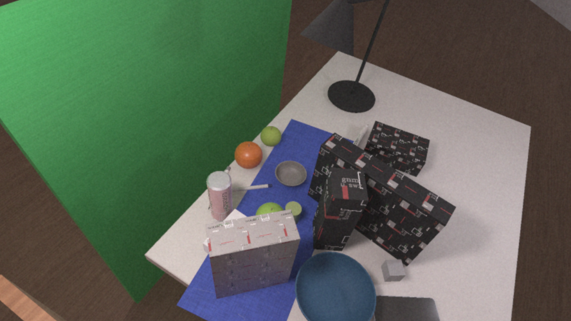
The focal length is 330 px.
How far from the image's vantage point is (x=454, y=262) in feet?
2.593

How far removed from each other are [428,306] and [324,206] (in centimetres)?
31.4

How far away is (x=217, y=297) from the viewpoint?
0.673 meters

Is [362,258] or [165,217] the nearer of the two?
[362,258]

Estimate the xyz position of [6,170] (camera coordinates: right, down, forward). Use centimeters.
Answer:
(-141.8, 5.2, 167.8)

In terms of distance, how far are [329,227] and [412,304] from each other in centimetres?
24.5

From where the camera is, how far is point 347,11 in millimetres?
670

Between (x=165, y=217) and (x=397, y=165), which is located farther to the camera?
(x=165, y=217)

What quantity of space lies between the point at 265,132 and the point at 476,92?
227.4 cm

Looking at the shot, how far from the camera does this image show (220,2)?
0.948 meters

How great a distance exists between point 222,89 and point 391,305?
0.854m

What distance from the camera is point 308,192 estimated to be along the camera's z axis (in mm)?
861

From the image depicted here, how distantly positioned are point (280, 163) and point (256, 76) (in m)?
0.587

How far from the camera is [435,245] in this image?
816 mm

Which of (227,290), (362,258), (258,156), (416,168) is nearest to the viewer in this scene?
(227,290)

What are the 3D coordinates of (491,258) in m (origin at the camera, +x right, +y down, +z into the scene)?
(0.502, 0.238, 0.808)

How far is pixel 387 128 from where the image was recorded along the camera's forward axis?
98.0 cm

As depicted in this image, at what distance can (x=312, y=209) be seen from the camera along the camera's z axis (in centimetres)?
84.5

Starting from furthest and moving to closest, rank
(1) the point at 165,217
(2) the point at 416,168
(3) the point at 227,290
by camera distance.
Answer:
(1) the point at 165,217, (2) the point at 416,168, (3) the point at 227,290

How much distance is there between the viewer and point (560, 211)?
1.882 meters

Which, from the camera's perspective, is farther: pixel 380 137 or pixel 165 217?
pixel 165 217

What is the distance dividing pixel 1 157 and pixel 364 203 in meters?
1.970

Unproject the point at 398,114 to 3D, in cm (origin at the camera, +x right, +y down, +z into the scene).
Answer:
(38.4, -15.7, 112.9)
